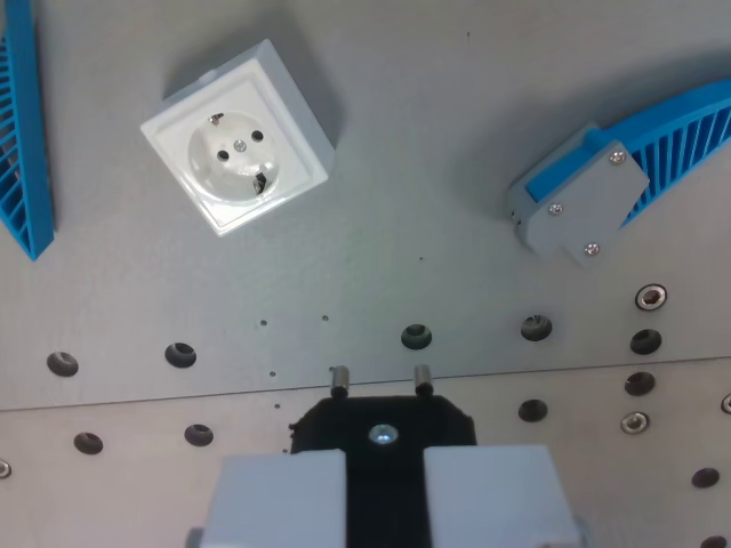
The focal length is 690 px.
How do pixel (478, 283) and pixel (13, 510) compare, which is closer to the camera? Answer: Pixel (478, 283).
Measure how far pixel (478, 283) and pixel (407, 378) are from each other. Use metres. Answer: Around 0.076 m.
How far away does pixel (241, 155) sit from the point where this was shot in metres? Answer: Around 0.322 m.
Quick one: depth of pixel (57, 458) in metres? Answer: Around 0.448 m.
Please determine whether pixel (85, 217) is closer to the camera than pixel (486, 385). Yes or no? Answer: Yes.
